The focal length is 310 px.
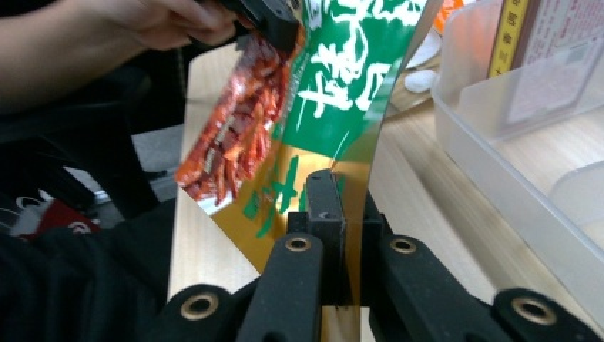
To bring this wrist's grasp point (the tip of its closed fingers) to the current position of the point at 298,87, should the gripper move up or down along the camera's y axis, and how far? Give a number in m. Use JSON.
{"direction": "up", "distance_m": 0.049}

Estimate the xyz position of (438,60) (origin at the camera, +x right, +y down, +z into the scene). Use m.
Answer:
(0.124, -0.100, 0.280)

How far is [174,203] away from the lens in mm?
361

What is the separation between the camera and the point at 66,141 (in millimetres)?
400

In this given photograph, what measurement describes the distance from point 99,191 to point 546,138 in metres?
1.620

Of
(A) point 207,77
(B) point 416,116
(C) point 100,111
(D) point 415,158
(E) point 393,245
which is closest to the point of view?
(E) point 393,245

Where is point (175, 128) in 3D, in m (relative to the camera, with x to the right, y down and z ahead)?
(-0.630, -0.211, 1.548)

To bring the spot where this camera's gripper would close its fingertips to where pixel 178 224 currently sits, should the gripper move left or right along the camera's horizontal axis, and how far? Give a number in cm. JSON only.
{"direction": "left", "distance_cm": 11.1}

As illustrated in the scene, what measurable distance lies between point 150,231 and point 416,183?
0.906 ft

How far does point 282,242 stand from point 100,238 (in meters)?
0.355

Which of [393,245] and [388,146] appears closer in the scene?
[393,245]

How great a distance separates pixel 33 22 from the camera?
11.05 inches

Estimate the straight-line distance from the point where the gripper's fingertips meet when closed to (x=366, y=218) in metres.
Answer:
0.038

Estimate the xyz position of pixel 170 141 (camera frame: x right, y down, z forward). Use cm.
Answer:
(-63.5, -14.2, 149.4)

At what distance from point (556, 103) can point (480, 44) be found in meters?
0.069

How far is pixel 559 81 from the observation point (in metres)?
0.202

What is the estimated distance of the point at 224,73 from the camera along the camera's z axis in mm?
423

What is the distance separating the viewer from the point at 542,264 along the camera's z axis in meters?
0.170

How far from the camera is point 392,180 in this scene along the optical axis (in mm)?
234

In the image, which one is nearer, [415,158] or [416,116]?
[415,158]

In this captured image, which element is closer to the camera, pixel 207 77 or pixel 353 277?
pixel 353 277

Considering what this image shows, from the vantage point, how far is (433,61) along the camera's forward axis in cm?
28.0

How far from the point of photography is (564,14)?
0.559 feet

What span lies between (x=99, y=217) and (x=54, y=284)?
4.088 ft

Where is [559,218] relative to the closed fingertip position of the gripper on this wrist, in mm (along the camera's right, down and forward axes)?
(103, 14, 21)

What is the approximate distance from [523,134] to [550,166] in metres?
0.033

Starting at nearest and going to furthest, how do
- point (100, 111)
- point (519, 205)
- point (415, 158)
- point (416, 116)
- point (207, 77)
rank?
point (519, 205), point (415, 158), point (416, 116), point (100, 111), point (207, 77)
